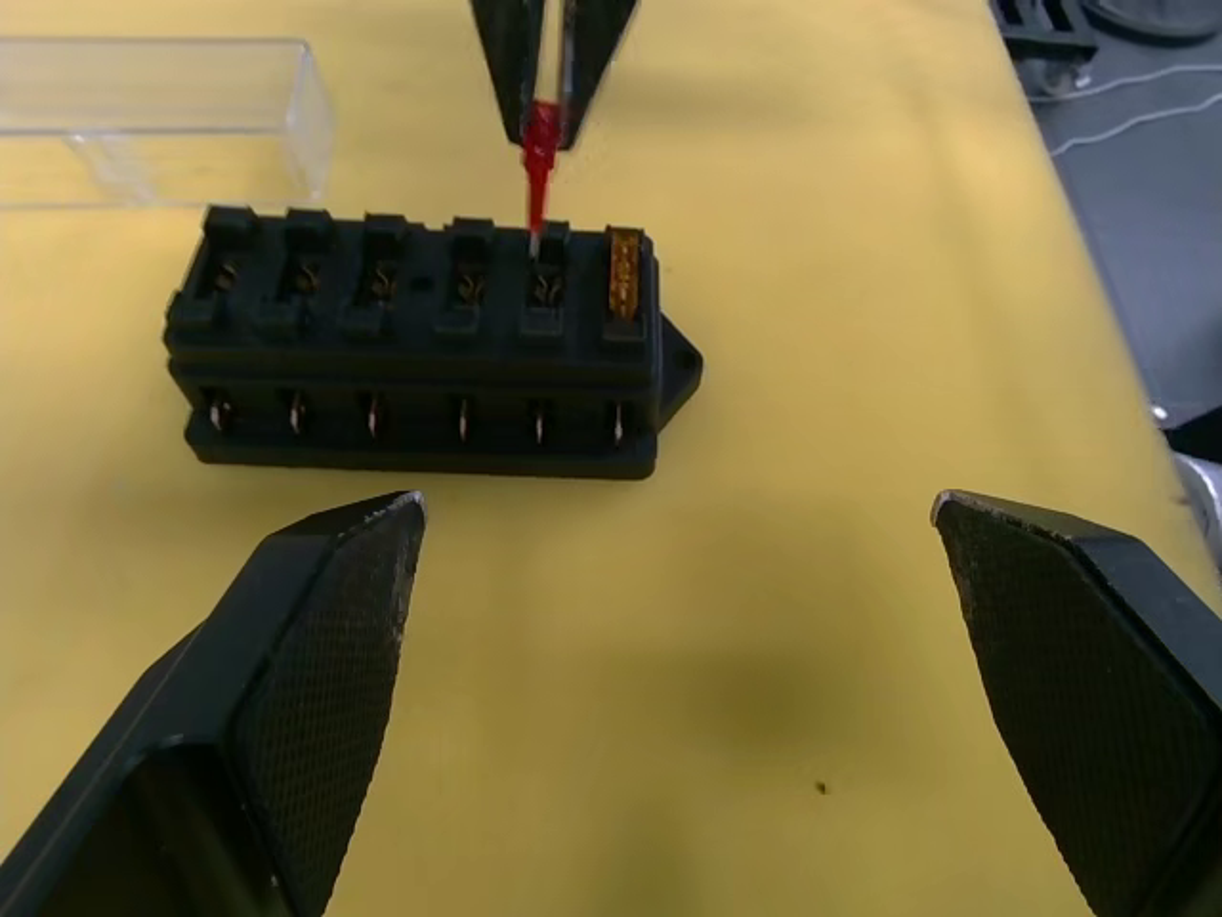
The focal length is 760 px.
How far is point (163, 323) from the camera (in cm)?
17.7
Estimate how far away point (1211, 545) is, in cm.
15.3
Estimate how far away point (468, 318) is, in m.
0.135
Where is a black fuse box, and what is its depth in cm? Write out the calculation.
Pixel: (375, 342)
Edges: (165, 332), (699, 354)
Size in pixels = √((699 − 165)² + (354 − 332)²) = 534 px
Physical size ≈ 10.2 cm
Depth = focal length × physical size / size in pixels = 760 × 10.2 / 534 = 14.5 cm
